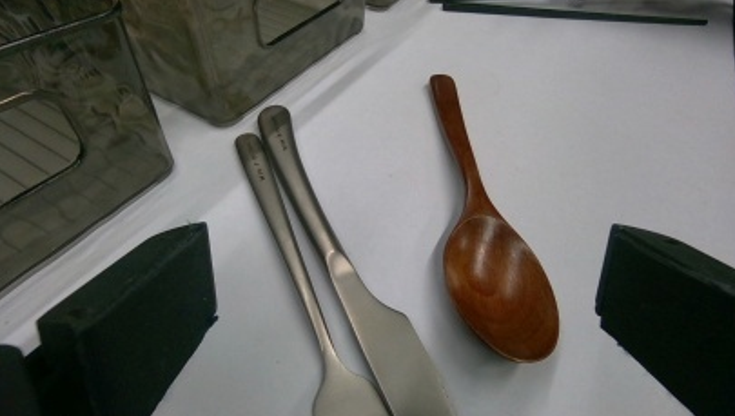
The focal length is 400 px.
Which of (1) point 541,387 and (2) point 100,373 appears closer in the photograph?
(2) point 100,373

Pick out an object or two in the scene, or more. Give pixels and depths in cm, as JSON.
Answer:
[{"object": "metal knife", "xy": [349, 286], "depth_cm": 15.9}, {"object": "metal fork", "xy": [287, 257], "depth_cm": 16.1}, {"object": "brown wooden spoon", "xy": [494, 266], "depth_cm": 15.6}]

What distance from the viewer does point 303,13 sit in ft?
1.001

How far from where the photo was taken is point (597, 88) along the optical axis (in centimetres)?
27.3

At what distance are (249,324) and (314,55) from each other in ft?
0.587

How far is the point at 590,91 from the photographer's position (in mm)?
269

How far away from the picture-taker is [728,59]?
12.35 inches

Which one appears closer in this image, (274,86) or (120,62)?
(120,62)

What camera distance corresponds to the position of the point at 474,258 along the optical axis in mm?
158

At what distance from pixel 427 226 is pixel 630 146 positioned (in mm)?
147

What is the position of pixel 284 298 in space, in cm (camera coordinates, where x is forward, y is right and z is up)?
(15.4, -3.3, -3.6)

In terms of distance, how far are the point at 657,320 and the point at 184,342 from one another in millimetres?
88

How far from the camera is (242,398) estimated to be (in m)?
0.130

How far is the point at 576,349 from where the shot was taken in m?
0.150

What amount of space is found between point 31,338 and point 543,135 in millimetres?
258

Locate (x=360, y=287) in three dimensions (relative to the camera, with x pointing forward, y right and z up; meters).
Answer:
(0.158, -0.003, -0.032)

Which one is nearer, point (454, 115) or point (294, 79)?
point (454, 115)

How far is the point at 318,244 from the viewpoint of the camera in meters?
0.169
